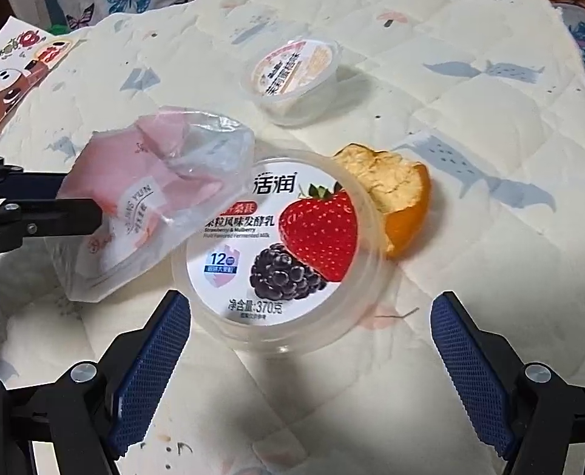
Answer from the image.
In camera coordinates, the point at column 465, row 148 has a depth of 19cm.
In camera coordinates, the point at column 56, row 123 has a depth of 30cm.
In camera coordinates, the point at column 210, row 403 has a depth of 14cm.
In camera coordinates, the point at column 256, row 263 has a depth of 15cm.
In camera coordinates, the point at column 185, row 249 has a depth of 16cm.
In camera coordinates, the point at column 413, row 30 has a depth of 27cm.
